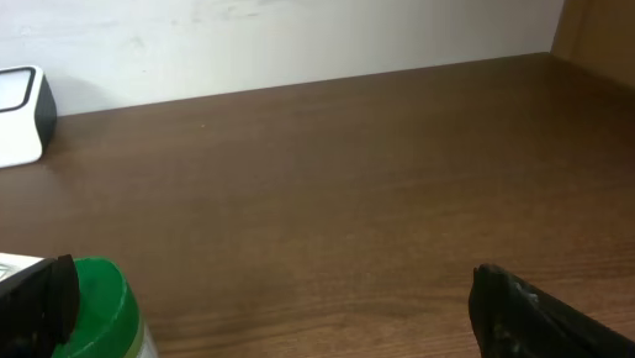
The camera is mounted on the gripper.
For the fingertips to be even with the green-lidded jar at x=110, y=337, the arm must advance 0.060 metres.
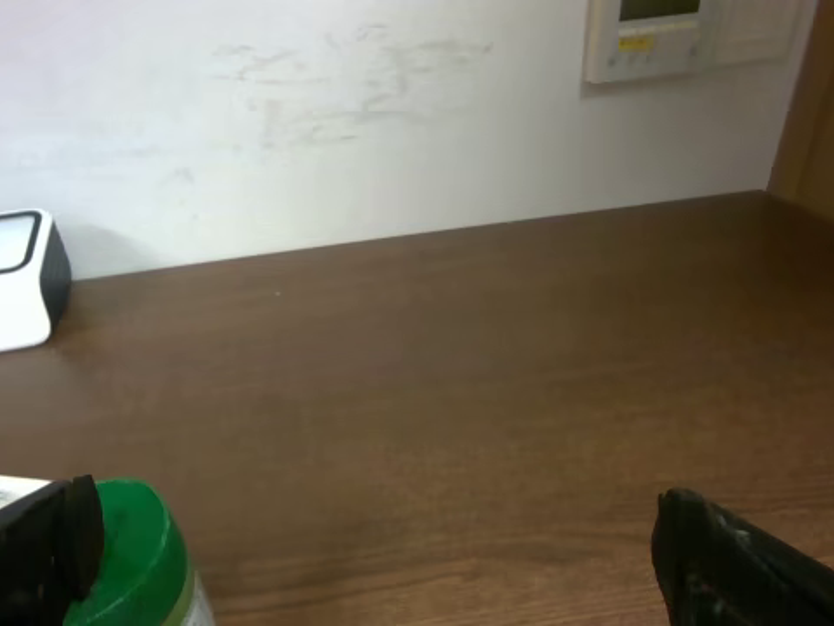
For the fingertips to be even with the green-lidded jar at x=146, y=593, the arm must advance 0.060 metres.
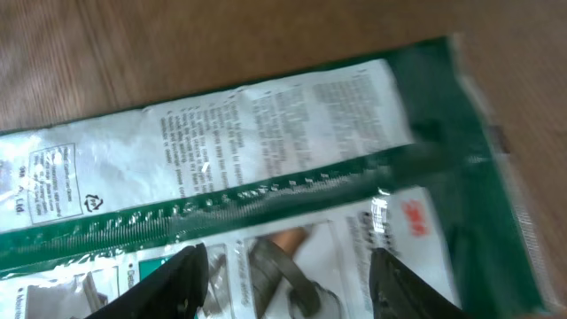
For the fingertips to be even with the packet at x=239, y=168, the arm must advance 0.058 metres.
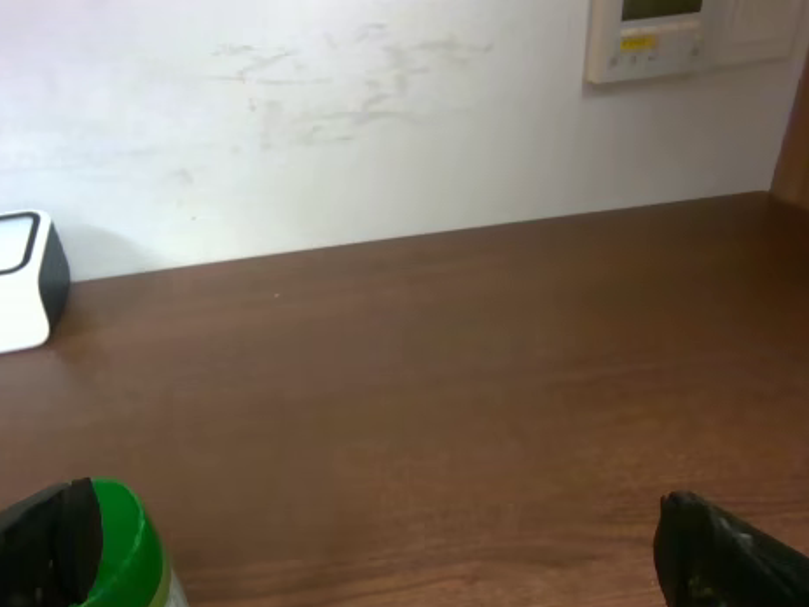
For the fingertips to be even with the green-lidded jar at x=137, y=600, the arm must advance 0.057 metres.
